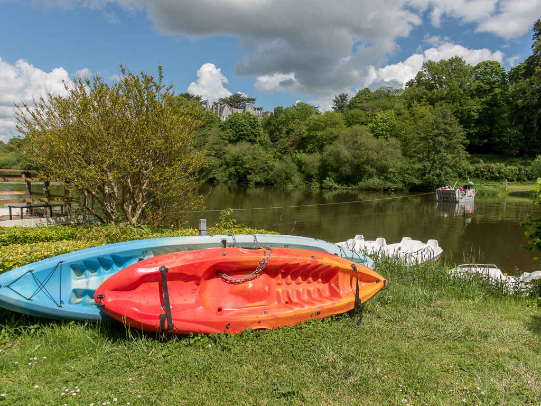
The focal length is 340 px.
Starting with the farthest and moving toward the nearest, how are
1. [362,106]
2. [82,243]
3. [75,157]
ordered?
[362,106], [75,157], [82,243]

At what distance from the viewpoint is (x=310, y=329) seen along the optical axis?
3.82 meters

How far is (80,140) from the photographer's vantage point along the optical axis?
289 inches

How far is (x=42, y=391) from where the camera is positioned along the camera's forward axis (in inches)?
103

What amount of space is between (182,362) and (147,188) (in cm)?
523

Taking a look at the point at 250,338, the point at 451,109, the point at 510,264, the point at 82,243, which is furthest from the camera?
the point at 451,109

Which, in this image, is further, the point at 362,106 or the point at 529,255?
the point at 362,106

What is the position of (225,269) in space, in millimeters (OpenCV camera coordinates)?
(-523, 776, 3957)

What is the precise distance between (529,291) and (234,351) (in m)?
5.27

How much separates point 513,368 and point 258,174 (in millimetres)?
56351

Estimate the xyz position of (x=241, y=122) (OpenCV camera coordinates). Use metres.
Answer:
(-6.15, -17.19, 73.00)

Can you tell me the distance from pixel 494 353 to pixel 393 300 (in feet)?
5.04

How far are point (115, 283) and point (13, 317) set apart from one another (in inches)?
44.6

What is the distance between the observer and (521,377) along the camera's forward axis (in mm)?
2973

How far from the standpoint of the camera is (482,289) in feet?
19.4

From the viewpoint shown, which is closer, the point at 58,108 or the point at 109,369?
the point at 109,369

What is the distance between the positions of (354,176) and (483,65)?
36.7 m

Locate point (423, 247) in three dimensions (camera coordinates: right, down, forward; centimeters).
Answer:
(493, 141, 1085)

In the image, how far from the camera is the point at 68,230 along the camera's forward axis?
6.81 metres

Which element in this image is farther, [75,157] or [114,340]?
[75,157]

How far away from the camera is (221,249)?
12.8 feet

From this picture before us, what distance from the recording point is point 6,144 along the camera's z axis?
848cm

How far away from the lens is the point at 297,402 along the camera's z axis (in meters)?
2.65
